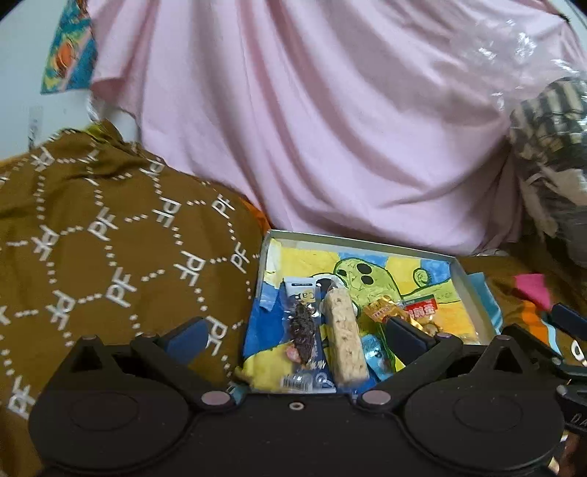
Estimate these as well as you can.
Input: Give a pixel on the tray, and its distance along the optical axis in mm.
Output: <460, 282>, 423 mm
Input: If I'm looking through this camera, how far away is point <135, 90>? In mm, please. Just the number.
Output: 362
